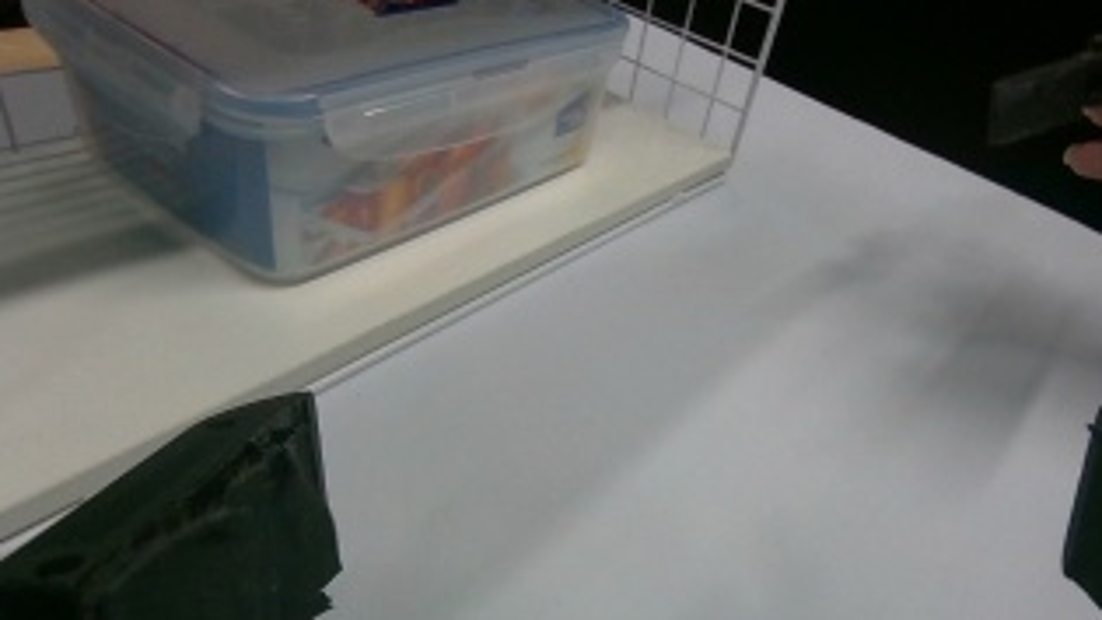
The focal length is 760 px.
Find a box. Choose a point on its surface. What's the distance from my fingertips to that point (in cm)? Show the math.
Where the fingertips would meet: at (691, 450), depth ≈ 11.4 cm
Box: at (323, 110), depth ≈ 22.1 cm
Forward = object depth − fingertip depth = 22.1 − 11.4 = 10.7 cm
Right of the fingertips ≈ -9.8 cm
Down from the fingertips ≈ -9.2 cm
Total distance = √(forward² + right² + down²) = √(10.7² + (-9.8)² + (-9.2)²) = 17.2 cm
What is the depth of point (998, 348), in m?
0.36
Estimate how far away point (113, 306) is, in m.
0.23
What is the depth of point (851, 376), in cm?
31.5
